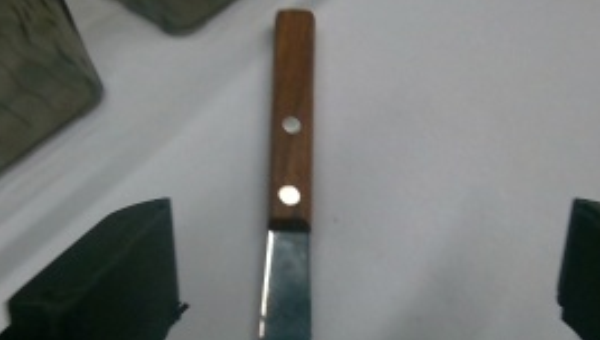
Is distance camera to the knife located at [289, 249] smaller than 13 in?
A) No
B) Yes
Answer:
B
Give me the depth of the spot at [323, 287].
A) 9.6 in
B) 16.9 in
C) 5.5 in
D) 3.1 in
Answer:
C
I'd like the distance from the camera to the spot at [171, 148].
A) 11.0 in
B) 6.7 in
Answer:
B
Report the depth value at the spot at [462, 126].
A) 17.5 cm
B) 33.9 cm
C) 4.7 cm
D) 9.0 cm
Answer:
A
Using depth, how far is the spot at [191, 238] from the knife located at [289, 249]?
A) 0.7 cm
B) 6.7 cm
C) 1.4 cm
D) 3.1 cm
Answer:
D
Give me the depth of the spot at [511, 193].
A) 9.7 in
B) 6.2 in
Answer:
B
